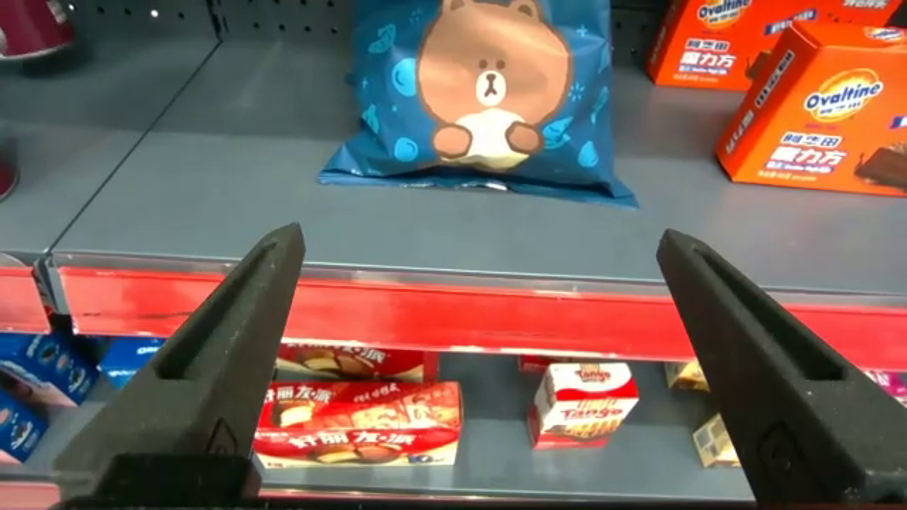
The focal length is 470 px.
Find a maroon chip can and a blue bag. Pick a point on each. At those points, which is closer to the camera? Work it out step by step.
Maroon chip can: pixel (36, 29), depth ≈ 34.5 cm
Blue bag: pixel (479, 78), depth ≈ 27.4 cm
Compare the depths: 27.4 < 34.5
Closer to the camera: blue bag
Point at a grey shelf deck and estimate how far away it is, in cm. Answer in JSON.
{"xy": [216, 182], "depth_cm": 30.7}
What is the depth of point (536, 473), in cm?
60.2
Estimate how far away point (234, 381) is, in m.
0.082
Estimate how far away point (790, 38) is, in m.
0.299
